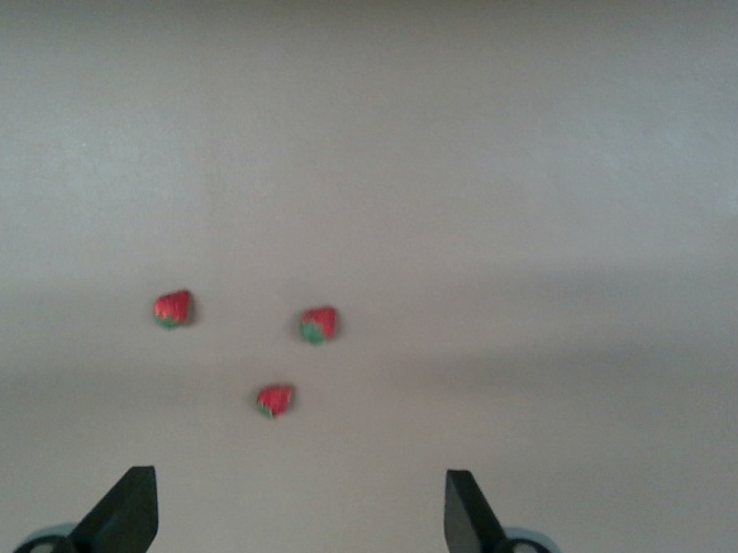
How far apart are the fingertips and the strawberry at <319, 322>?
[A] 55 centimetres
[B] 28 centimetres
[C] 107 centimetres
Answer: B
